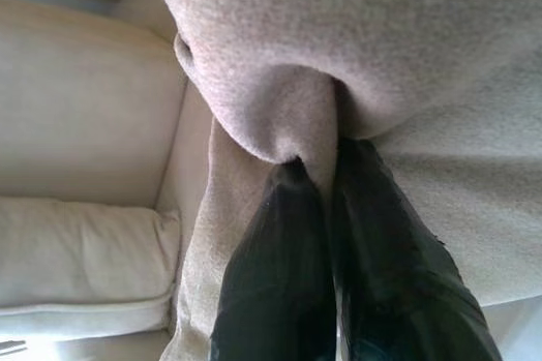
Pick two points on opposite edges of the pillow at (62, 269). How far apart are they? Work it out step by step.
True size ≈ 24.7 cm
Edge pixels: (62, 202), (62, 339)
Size in the image = 339 − 202 = 137 px
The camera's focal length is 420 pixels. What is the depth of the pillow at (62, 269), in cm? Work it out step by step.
Distance from the camera = focal length × true size / size in the image = 420 × 24.7 / 137 = 75.7 cm
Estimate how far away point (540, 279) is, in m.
0.12
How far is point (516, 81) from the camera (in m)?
0.07
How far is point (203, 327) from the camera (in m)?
0.12
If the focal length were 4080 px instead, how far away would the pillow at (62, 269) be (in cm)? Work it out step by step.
Distance from the camera = focal length × true size / size in the image = 4080 × 24.7 / 137 = 735.6 cm
